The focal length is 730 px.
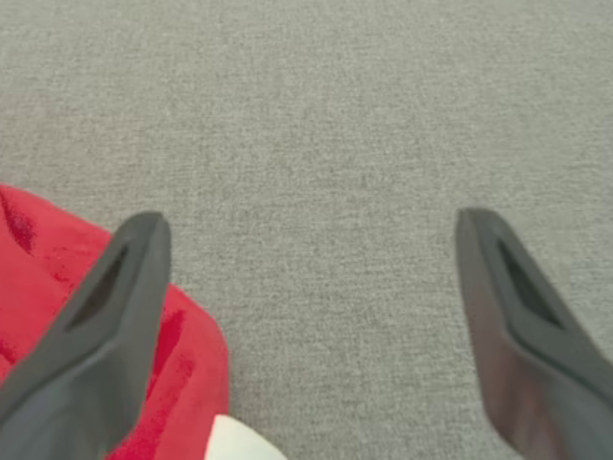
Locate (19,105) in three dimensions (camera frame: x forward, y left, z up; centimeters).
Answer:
(30.0, 12.0, 5.2)

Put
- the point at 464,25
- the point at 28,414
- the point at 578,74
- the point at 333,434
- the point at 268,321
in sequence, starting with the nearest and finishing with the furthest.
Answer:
the point at 28,414 < the point at 333,434 < the point at 268,321 < the point at 578,74 < the point at 464,25

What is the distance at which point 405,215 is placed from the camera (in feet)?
0.832

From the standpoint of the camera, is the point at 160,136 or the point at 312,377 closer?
the point at 312,377

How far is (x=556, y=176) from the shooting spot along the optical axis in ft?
0.882

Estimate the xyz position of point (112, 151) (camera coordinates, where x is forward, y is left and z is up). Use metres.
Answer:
(0.277, 0.074, 0.030)

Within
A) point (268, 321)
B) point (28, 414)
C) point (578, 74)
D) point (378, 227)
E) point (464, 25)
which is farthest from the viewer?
point (464, 25)

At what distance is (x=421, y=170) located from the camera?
10.64 inches

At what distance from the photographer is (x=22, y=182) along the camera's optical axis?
0.264 metres

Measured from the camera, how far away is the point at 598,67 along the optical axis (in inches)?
12.85

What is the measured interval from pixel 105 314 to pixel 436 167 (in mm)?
199

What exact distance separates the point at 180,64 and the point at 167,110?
1.49 inches

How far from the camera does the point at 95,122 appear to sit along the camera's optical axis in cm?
29.2

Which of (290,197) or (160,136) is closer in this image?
(290,197)

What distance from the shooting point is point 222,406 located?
0.172 metres

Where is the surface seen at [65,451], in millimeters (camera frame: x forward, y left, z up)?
(75, 24, -22)

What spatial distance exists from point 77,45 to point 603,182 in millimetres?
238

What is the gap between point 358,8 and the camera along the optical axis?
14.57 inches

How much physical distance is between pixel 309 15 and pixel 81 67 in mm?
117

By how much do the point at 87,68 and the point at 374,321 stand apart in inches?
7.29

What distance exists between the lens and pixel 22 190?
0.857 ft

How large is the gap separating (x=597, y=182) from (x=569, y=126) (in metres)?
0.034

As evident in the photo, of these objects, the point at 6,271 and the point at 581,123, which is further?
the point at 581,123
